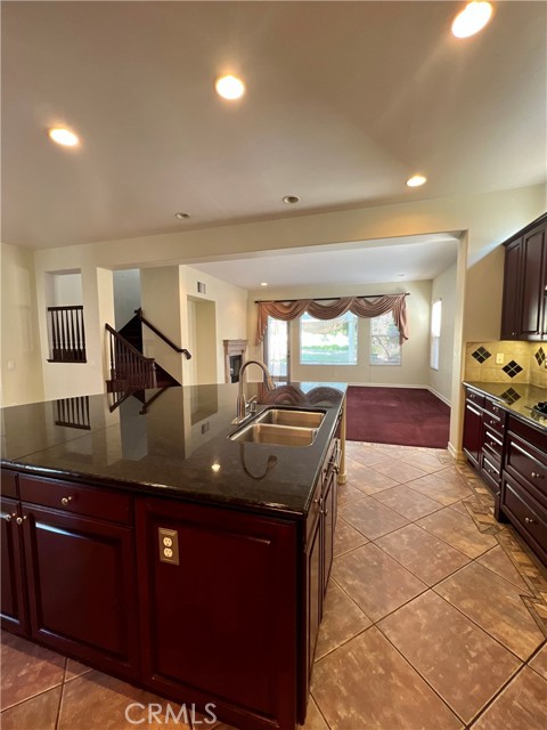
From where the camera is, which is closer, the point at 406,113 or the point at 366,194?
the point at 406,113

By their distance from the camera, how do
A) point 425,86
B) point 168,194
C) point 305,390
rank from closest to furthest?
point 425,86 < point 305,390 < point 168,194

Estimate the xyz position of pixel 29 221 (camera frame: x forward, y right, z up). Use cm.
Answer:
(364, -301, 176)

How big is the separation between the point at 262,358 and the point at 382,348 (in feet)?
11.0

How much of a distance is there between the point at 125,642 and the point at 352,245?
12.2 feet

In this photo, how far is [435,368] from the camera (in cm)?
693

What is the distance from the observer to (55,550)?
1.12 meters

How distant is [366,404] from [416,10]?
5492 millimetres

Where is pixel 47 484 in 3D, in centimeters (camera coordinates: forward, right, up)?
(109, -83, -44)

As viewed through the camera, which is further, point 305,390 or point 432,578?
point 305,390

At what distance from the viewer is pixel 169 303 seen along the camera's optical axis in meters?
5.30

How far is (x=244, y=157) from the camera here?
93.0 inches

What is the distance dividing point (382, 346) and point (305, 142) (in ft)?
21.6

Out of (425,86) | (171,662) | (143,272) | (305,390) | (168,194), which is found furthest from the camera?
(143,272)

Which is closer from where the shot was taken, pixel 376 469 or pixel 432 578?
pixel 432 578

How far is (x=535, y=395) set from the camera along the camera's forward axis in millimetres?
2488

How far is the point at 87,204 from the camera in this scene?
319 cm

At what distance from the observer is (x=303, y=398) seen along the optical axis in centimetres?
218

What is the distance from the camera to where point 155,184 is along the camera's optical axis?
277 cm

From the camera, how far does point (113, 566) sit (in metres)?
1.04

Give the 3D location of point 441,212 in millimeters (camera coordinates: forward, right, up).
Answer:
(3088, 1752, 1586)

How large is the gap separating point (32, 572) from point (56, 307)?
16.3 ft

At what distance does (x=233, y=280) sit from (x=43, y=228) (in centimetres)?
377
